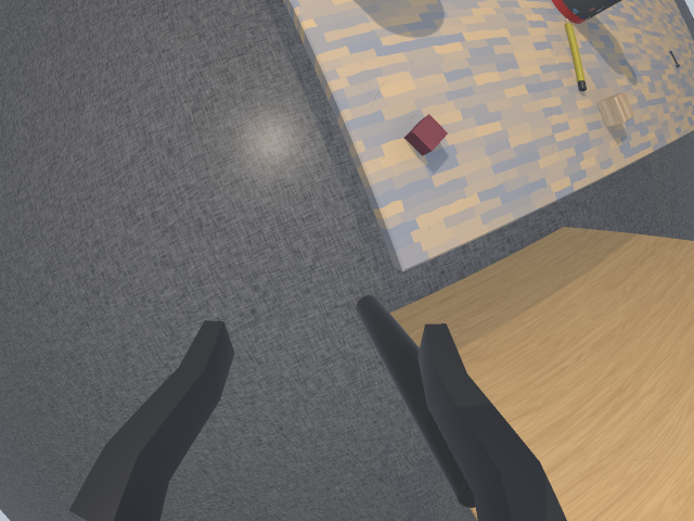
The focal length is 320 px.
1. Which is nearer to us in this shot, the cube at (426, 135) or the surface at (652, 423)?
cube at (426, 135)
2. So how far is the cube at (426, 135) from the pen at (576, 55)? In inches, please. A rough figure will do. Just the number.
10
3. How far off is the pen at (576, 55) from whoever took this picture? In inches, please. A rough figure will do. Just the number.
10
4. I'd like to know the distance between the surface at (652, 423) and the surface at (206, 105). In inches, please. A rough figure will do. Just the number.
55
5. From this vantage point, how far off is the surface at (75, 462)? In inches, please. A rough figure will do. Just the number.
41
